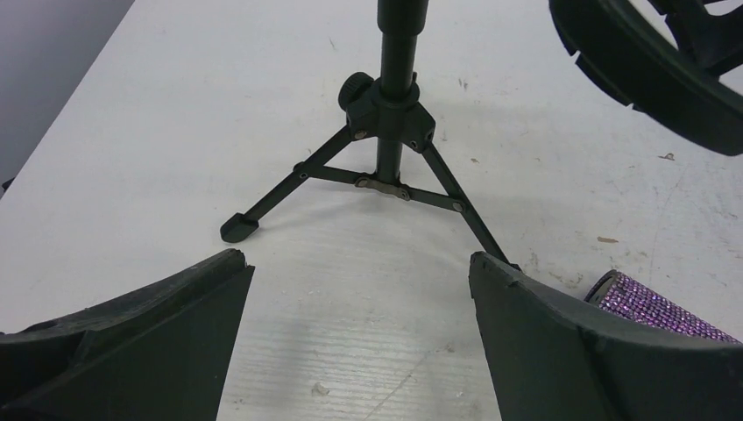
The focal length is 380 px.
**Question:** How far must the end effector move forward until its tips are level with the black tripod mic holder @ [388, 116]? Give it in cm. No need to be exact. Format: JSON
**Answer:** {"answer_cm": 7}

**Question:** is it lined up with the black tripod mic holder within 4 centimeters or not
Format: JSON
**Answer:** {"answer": true}

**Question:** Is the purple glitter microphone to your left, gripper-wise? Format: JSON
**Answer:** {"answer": false}

